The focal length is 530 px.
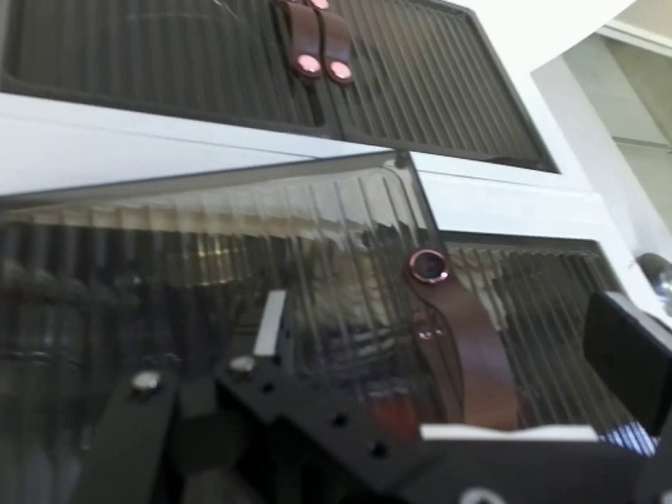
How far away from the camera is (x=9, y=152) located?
0.24 meters

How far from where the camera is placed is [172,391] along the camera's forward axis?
107 mm

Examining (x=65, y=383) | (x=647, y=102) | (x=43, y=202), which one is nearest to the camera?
(x=65, y=383)

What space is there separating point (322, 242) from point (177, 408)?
18.9 centimetres

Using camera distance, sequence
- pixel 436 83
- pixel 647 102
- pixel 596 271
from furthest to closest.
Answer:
pixel 647 102, pixel 436 83, pixel 596 271

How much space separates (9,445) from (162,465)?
0.13 meters

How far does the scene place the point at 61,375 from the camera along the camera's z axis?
20.3cm

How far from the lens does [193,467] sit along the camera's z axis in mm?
113

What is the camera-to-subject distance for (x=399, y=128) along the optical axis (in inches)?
15.34

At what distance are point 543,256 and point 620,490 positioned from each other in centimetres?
30.8

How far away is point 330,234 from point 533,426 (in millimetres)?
155

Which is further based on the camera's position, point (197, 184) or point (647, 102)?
point (647, 102)

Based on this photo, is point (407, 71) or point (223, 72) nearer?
point (223, 72)

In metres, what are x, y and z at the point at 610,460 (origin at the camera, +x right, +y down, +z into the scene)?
(0.046, 0.035, 0.090)

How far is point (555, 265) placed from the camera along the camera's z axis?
37.0 centimetres

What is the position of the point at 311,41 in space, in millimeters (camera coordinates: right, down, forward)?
(-18, -152, 386)

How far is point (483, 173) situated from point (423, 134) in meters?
0.05

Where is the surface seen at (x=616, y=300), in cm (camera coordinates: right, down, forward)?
(7.8, 1.3, 14.8)

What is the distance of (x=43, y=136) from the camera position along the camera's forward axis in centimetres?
25.7

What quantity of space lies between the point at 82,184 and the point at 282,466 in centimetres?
19.9

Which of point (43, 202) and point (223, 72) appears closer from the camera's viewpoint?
point (43, 202)

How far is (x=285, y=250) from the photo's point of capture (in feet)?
0.90

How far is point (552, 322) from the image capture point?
1.127 ft
